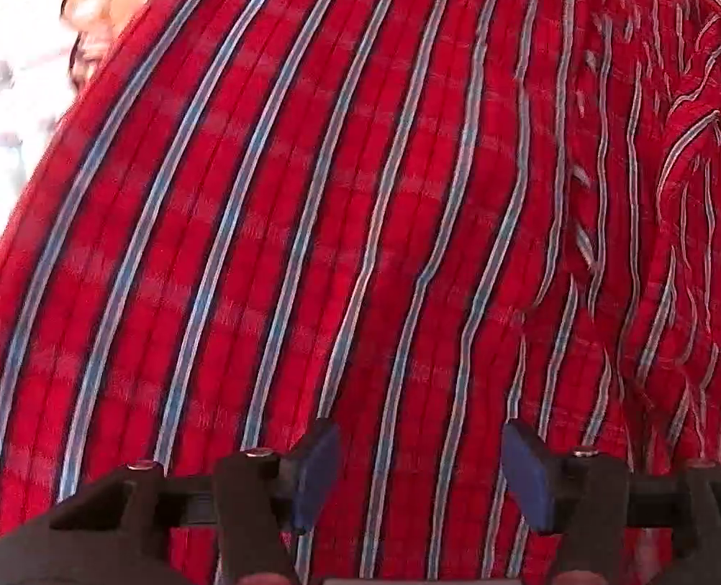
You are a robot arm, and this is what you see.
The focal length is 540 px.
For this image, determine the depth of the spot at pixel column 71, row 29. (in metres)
0.166 metres
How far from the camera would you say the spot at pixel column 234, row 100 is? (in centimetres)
18.5 centimetres
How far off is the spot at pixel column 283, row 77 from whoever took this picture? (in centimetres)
19.5 centimetres
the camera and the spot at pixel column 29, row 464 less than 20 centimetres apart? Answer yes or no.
Yes
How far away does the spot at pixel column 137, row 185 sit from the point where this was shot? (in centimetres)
16.6 centimetres
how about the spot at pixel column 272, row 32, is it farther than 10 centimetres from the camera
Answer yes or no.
Yes
